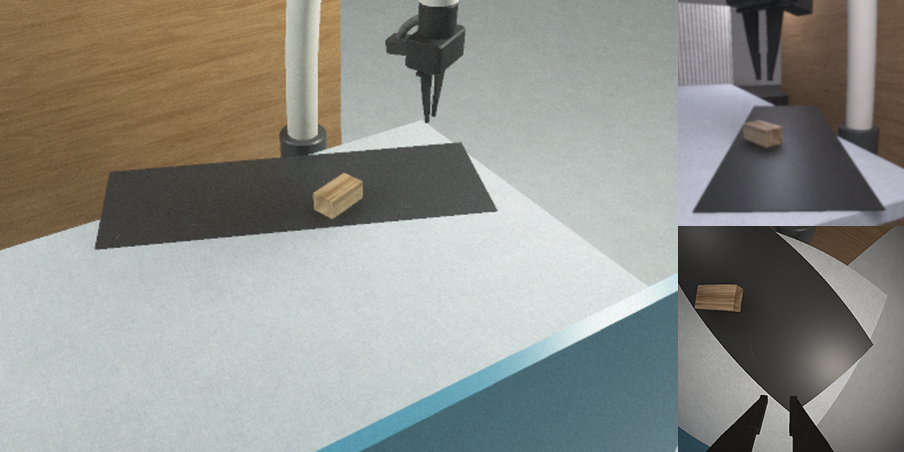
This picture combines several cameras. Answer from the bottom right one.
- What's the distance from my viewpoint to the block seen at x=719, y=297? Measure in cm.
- The camera is 19.1 centimeters from the block seen at x=719, y=297.
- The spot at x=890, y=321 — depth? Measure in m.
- The depth is 0.857 meters.
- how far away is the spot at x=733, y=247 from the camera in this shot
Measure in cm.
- Its depth is about 21.0 centimeters.
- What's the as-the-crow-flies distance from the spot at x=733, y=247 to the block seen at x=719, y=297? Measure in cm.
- Best guess: 11.5 centimeters.
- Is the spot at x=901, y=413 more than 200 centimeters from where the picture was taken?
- no
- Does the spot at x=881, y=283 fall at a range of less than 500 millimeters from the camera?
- no
